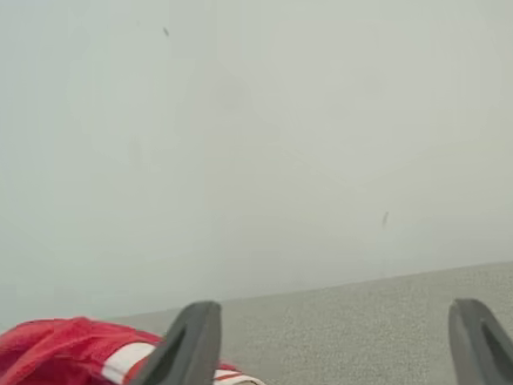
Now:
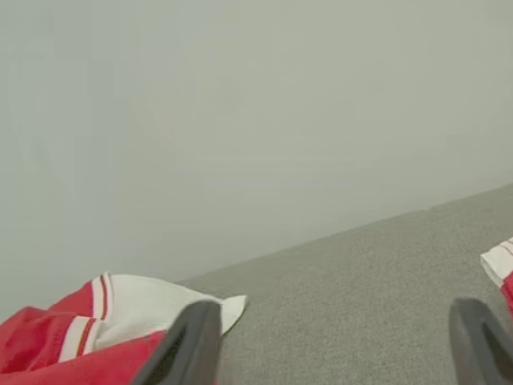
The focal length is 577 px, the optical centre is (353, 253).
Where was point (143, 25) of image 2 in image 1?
[258, 49]
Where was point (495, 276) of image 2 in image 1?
out of view
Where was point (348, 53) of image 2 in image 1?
[451, 98]
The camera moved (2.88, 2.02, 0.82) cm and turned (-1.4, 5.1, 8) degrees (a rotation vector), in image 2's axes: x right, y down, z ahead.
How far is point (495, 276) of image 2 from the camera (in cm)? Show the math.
Match in image 1: out of view, so can't triangulate
Depth by eye ≈ 28.8 cm
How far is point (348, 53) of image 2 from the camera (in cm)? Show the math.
Match in image 1: (451, 98)
Lens distortion: small
Corrected for the turn = (451, 98) rotated by (1.4, -5.1, -8) degrees = (376, 76)
Shift in x = 376 - 348 = 28 px
Pixels from centre = 376 - 353 = 23 px
Depth = (focal length * move right - pixels from centre * move ahead) / shift = (577 * 2.88 - 23 * 0.82) / 28 = (1661.76 - 18.86) / 28 = 1642.9 / 28 = 58.7 cm
